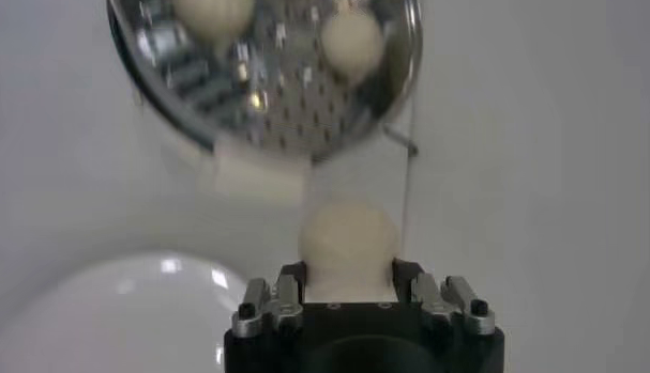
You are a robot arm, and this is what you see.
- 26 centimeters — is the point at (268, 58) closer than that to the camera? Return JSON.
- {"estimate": false}
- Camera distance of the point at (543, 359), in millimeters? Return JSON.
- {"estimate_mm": 454}
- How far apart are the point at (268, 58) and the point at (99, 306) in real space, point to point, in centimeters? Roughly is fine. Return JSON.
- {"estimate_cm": 34}
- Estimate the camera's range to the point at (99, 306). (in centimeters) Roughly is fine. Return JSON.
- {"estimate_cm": 40}
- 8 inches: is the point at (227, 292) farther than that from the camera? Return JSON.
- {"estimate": true}
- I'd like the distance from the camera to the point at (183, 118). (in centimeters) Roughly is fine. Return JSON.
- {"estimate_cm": 31}
